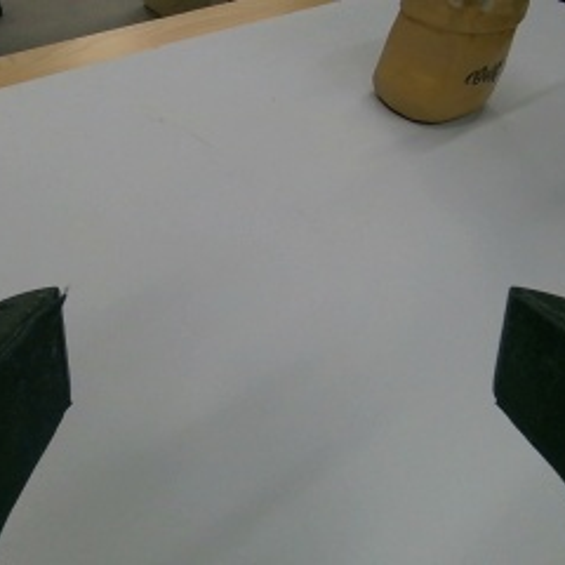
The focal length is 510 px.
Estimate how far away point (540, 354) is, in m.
0.084
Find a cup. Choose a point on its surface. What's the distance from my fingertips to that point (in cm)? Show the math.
Where the fingertips would meet: pixel (272, 316), depth ≈ 11.4 cm
Cup: pixel (446, 57), depth ≈ 31.0 cm
Ahead = object depth − fingertip depth = 31.0 − 11.4 = 19.6 cm
Right of the fingertips ≈ 12.3 cm
Down from the fingertips ≈ -14.5 cm
Distance = √(ahead² + right² + down²) = √(19.6² + 12.3² + (-14.5)²) = 27.3 cm
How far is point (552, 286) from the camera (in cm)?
24.7
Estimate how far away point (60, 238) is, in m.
0.261
